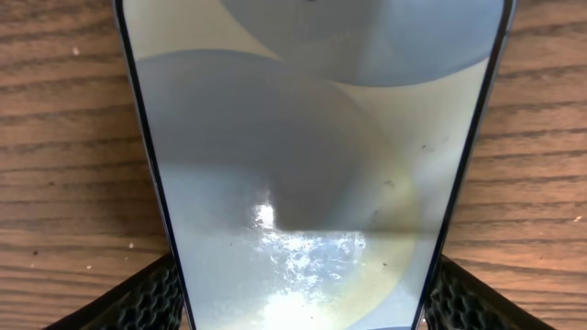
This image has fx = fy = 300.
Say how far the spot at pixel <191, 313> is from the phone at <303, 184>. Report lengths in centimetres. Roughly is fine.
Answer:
About 6 cm apart.
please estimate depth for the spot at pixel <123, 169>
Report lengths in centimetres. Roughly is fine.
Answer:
Somewhere near 8 cm.
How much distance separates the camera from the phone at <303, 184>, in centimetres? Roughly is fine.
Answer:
8 cm or so.
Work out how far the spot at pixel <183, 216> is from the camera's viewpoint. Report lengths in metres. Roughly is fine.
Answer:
It's 0.08 m away.
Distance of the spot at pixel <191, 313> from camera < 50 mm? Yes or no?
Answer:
no
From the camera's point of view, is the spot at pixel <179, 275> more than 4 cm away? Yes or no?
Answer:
yes
